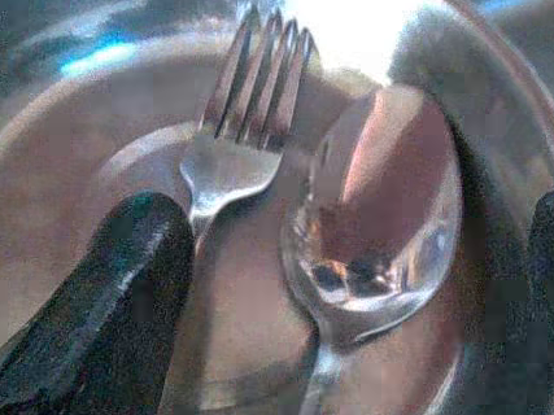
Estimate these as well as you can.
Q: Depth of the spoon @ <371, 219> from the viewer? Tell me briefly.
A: About 4.6 inches from the camera.
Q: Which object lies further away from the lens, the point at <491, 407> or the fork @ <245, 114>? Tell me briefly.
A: The fork @ <245, 114> is more distant.
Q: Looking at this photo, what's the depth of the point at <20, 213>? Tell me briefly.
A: 5.4 inches.
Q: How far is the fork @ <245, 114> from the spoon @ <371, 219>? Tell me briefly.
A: roughly 1.8 inches
